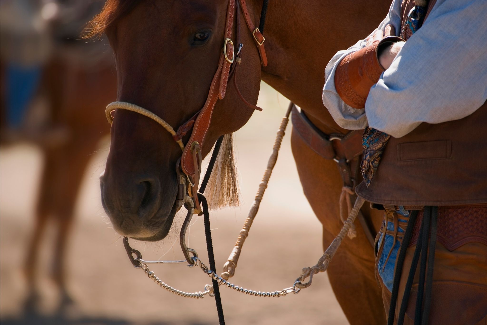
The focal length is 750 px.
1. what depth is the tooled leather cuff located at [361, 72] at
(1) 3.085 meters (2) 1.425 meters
(2) 1.425 meters
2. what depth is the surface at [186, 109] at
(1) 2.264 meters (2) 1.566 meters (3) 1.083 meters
(2) 1.566 meters
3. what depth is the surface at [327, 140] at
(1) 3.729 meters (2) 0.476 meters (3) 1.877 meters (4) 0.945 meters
(3) 1.877 meters
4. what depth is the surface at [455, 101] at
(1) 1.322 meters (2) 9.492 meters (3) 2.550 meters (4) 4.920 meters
(1) 1.322 meters
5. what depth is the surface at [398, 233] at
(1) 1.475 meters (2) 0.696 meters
(1) 1.475 meters
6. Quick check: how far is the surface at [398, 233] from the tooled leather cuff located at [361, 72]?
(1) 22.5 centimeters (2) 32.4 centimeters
(2) 32.4 centimeters
